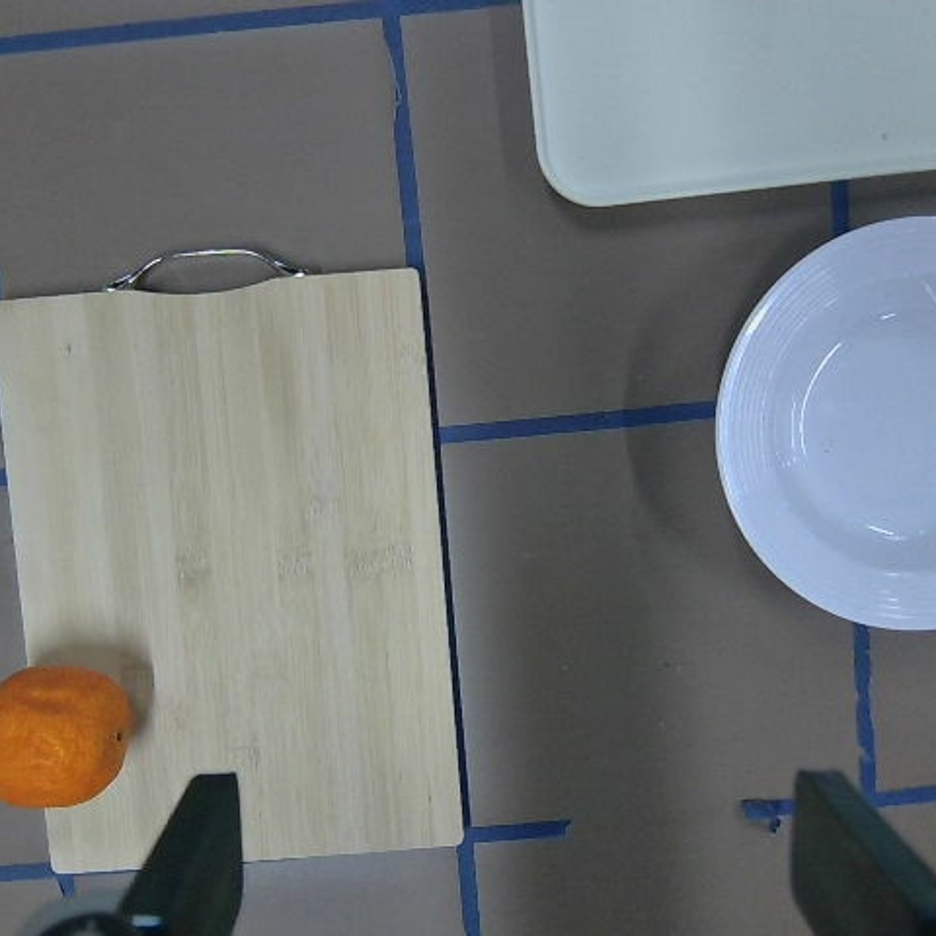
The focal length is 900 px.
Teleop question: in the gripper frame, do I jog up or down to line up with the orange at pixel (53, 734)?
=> Go down.
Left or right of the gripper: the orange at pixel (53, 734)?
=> Going by the photo, left.
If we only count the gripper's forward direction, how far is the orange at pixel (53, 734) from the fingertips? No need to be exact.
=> About 28cm along the axis.
